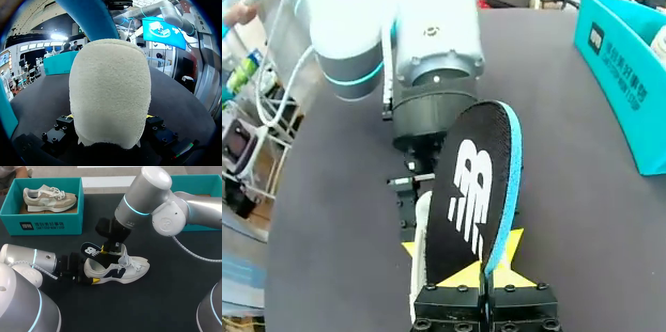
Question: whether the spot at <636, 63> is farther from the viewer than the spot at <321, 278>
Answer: no

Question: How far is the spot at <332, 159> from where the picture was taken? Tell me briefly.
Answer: Close to 368 millimetres.

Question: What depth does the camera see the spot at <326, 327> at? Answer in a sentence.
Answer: That's 226 millimetres.

